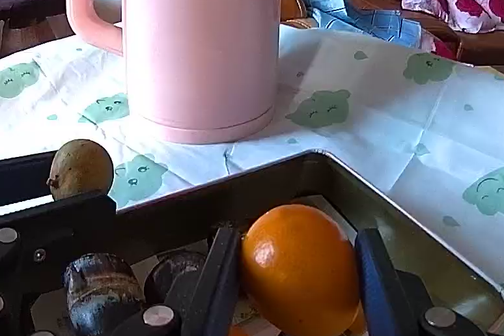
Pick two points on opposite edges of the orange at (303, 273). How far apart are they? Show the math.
True size ≈ 3.1 cm
Edge pixels: (254, 303), (350, 245)
Size in pixels = √((350 - 254)² + (303 - 245)²) = 112 px
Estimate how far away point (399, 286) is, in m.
0.089
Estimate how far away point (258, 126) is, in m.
0.343
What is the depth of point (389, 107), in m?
0.359
